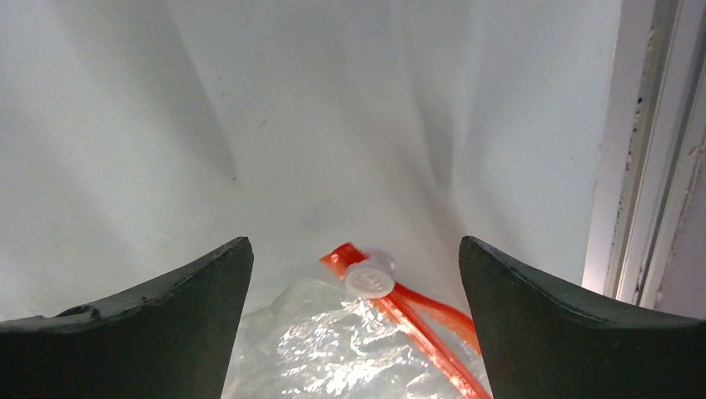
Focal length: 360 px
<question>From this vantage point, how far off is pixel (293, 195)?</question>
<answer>Approx. 16.1 centimeters.</answer>
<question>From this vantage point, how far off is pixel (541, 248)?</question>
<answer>Approx. 17.3 centimeters.</answer>
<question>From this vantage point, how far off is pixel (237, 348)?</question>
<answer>Approx. 21.5 centimeters.</answer>
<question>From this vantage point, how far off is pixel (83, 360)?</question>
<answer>Approx. 5.8 centimeters.</answer>
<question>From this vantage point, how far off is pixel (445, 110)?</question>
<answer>Approx. 14.0 centimeters.</answer>
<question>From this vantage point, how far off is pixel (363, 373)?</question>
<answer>Approx. 22.2 centimeters.</answer>
